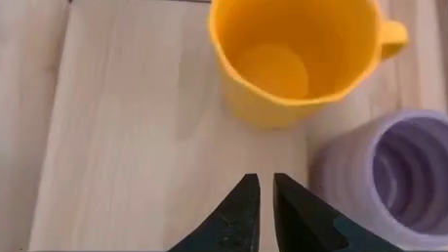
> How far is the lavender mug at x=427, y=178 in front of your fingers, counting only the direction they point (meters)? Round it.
Around 0.11m
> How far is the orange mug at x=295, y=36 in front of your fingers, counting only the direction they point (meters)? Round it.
Around 0.14m
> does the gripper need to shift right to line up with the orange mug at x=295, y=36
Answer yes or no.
Yes
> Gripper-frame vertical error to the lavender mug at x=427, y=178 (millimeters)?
Down by 58mm
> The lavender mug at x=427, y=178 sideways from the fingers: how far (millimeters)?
Right by 128mm
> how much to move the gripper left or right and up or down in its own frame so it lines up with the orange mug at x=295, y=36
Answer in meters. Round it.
Right by 0.03m, up by 0.04m
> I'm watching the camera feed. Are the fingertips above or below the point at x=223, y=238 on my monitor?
Above
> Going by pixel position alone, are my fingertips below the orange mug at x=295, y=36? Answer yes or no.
Yes
